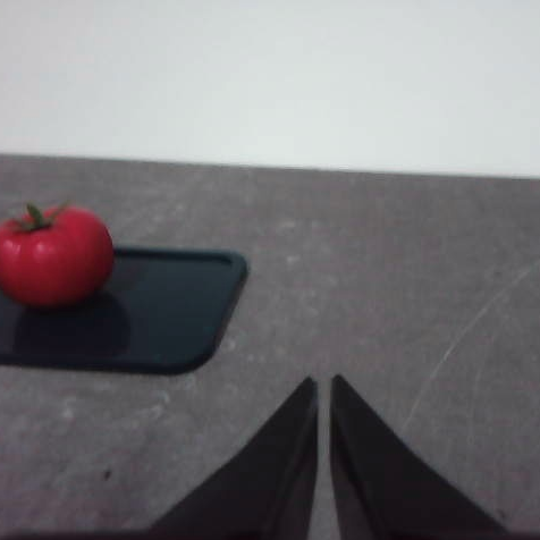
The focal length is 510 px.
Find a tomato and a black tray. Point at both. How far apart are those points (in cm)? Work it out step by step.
Tomato: at (51, 258), depth ≈ 35.1 cm
Black tray: at (159, 317), depth ≈ 37.9 cm
Offset across the image ≈ 7.7 cm
Depth offset = 37.9 - 35.1 = 2.8 cm
Total distance = sqrt(offset across the image^2 + depth offset^2) = sqrt(7.7^2 + 2.8^2) = 8.2 cm
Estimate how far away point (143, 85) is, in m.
0.68
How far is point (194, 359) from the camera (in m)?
0.33
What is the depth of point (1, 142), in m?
0.73
